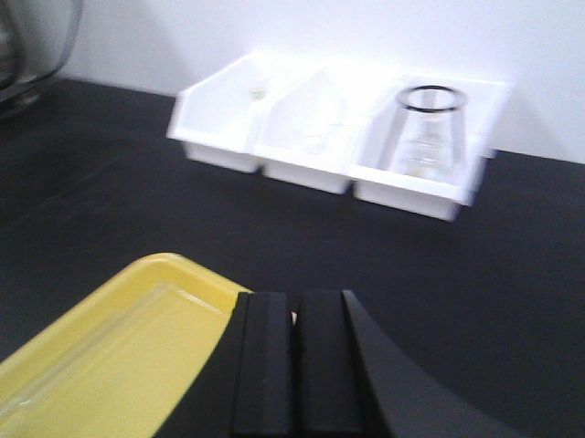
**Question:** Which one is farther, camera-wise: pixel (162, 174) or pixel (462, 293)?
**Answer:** pixel (162, 174)

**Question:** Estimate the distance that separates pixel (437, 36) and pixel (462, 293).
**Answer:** 39.8 centimetres

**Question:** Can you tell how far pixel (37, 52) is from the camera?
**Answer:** 112.7 centimetres

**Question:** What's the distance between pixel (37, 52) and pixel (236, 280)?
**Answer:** 93.3 centimetres

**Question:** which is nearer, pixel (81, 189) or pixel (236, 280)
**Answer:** pixel (236, 280)

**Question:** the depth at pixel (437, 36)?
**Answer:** 68.6 centimetres

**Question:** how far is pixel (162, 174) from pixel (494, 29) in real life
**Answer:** 55.7 centimetres

